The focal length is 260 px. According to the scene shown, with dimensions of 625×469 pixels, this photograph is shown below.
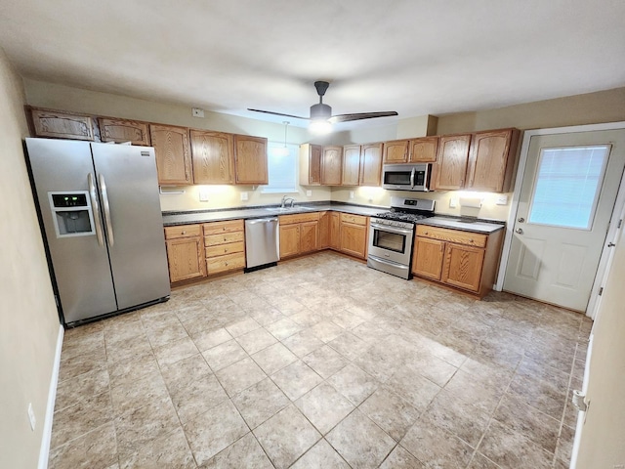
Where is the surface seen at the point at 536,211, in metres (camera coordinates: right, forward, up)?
(2.85, 3.25, 0.29)

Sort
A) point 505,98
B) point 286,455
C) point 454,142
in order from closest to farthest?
point 286,455 → point 505,98 → point 454,142

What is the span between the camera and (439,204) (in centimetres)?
416

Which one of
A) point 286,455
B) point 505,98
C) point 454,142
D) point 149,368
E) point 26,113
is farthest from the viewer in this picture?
point 454,142

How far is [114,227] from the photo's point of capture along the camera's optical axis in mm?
2689

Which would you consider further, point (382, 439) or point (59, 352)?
point (59, 352)

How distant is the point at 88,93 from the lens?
9.86 ft

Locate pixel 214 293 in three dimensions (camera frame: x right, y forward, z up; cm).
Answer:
(-132, 345, -80)

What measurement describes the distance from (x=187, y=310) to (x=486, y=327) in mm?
3360

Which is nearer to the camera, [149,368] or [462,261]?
[149,368]

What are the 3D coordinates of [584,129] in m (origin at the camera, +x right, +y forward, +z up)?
(3.01, 2.83, 1.16)

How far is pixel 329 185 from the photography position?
213 inches

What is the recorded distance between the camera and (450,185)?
374 centimetres

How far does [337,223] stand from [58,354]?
4147 mm

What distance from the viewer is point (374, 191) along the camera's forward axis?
5.07m

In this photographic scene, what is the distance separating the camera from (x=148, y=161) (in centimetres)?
281

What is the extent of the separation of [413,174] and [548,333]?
2.54 m

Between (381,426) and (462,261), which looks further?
(462,261)

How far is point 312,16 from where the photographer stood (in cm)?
158

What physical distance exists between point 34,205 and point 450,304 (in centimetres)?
449

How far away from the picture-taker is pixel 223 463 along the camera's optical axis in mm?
1408

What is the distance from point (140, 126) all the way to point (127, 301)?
2.11 m

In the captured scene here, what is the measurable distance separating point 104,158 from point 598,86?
16.4ft
